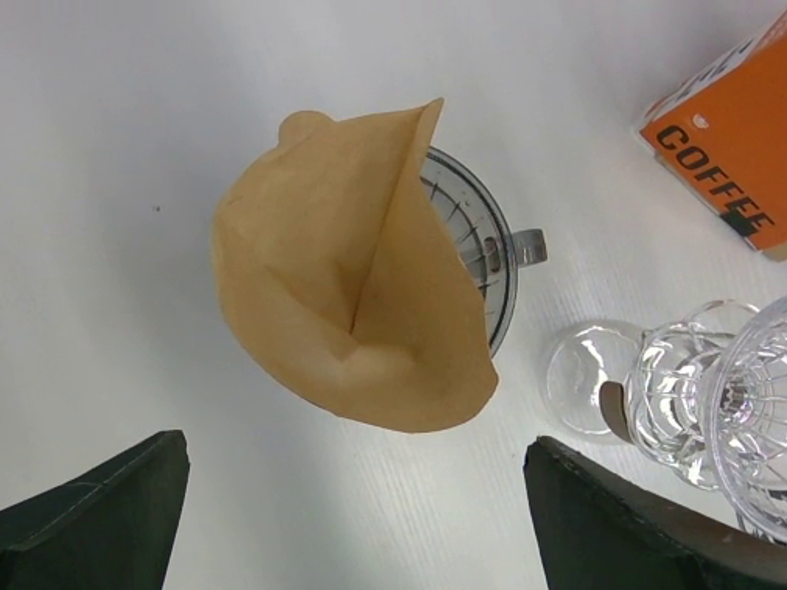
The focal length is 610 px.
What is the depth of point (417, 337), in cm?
22.9
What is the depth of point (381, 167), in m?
0.21
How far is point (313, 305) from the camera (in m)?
0.25
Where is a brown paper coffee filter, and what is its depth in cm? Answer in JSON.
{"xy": [349, 295], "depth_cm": 27.2}
